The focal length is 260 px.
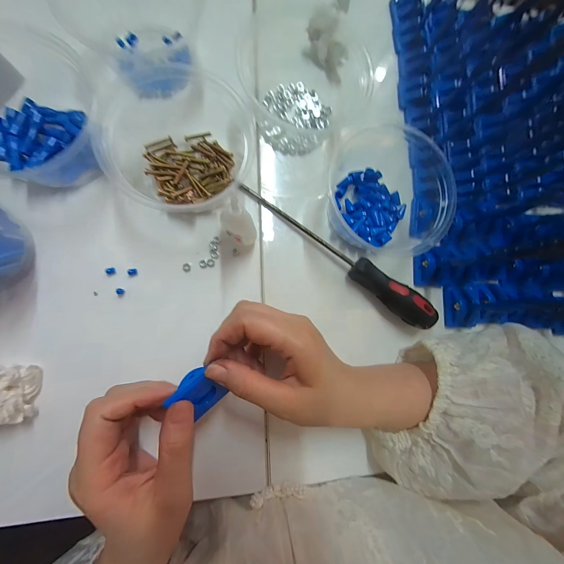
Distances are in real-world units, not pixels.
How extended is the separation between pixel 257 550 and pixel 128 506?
4.00 inches

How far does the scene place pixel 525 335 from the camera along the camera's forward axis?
0.742 ft

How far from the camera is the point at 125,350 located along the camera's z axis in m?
0.236

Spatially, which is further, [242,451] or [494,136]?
[494,136]

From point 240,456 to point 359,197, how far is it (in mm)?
276

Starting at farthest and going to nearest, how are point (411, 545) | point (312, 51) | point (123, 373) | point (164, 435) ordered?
point (312, 51) > point (123, 373) > point (411, 545) > point (164, 435)

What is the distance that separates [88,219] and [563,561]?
1.391 ft

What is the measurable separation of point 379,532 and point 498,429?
11.7cm

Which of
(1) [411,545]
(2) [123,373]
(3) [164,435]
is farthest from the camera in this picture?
(2) [123,373]

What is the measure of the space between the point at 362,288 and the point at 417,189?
129mm

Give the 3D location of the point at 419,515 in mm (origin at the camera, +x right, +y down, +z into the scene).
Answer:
(104, 176, 194)

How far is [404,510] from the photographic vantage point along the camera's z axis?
7.88 inches

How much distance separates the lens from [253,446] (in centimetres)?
24.0

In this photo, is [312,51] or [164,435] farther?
[312,51]

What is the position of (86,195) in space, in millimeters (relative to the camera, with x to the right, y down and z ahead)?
(-183, -80, 241)

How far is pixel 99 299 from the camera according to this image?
23.5cm

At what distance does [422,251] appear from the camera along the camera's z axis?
0.898 feet

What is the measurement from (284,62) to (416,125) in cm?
16.0

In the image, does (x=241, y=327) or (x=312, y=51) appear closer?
(x=241, y=327)

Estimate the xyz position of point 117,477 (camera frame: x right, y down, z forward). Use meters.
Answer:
(-0.101, 0.120, 0.158)

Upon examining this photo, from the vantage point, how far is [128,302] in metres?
0.239

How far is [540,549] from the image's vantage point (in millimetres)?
164

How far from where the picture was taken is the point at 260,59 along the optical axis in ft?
0.890
